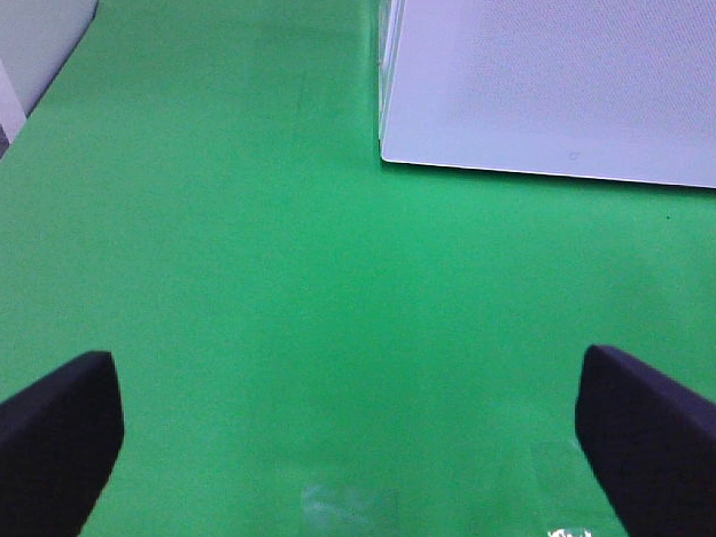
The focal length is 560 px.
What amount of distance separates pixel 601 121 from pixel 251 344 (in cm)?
35.8

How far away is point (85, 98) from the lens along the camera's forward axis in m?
0.586

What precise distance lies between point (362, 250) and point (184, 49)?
0.365 meters

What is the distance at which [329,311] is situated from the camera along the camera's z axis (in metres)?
0.438

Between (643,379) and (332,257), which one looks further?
(332,257)

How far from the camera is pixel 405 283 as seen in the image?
1.513 ft

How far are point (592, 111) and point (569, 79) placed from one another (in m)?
0.041

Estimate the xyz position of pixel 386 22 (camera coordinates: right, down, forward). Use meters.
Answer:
(0.029, -0.250, 0.568)

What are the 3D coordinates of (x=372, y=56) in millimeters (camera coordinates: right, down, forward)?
(17, -255, 674)

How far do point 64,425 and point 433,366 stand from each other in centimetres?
33.5

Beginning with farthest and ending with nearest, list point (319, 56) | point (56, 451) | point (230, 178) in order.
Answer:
point (319, 56) → point (230, 178) → point (56, 451)

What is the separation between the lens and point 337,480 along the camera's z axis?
35.9cm

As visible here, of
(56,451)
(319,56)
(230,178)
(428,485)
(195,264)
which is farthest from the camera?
(319,56)

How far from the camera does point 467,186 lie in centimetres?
54.0

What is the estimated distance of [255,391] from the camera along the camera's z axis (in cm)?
39.2

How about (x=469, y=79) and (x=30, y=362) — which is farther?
(x=469, y=79)

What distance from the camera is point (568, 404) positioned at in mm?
403

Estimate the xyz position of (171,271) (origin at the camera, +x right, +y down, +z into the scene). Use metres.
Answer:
(-0.149, 0.002, 0.452)

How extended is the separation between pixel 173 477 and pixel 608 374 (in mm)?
310

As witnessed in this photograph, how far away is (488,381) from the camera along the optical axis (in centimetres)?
41.0

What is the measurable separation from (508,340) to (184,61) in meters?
0.476

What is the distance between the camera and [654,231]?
0.520 meters
